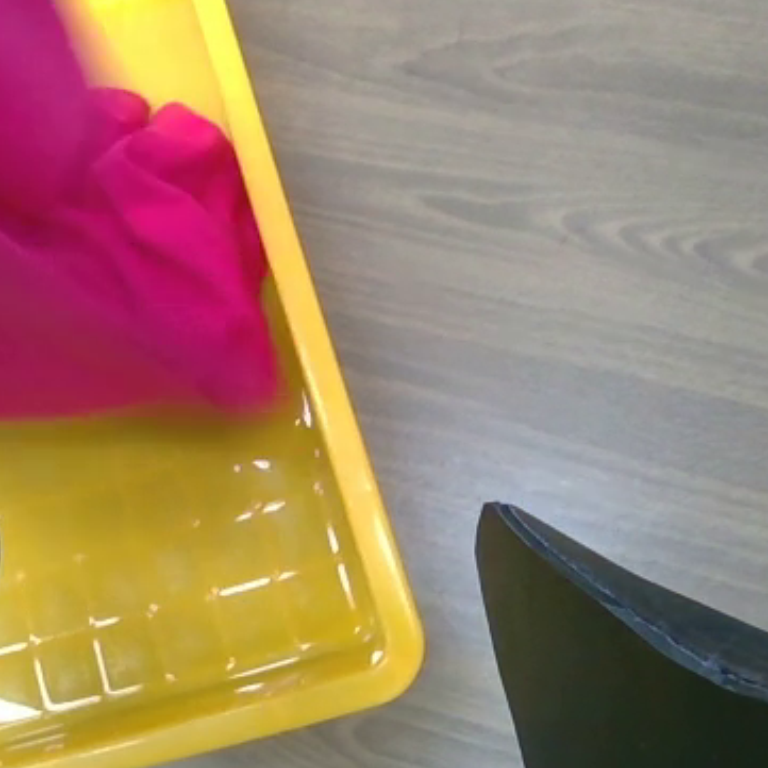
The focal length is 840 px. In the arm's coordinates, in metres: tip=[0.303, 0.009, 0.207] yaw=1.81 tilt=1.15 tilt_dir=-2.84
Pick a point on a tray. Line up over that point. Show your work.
Tray: pixel (201, 592)
Spot straight below the gripper: (327, 593)
Error right in the picture ≈ -0.049 m
Error up in the picture ≈ 0.002 m
Picture right, in the arm's axes = (cos(yaw), sin(yaw)) = (cos(1.81), sin(1.81)) = (-0.237, 0.972)
Picture up, in the arm's axes = (-sin(yaw), cos(yaw)) = (-0.972, -0.237)
Move = error right · picture right + error up · picture up = -0.049 · (-0.237, 0.972) + 0.002 · (-0.972, -0.237) = (0.010, -0.048) m
Target = tip + move = (0.303, 0.009) + (0.010, -0.048) = (0.313, -0.039) m
Distance to move = √(0.010² + (-0.048)²) = 0.049 m
Lined up to begin with (within 0.02 m)? 0.049 ≥ 0.02, so no
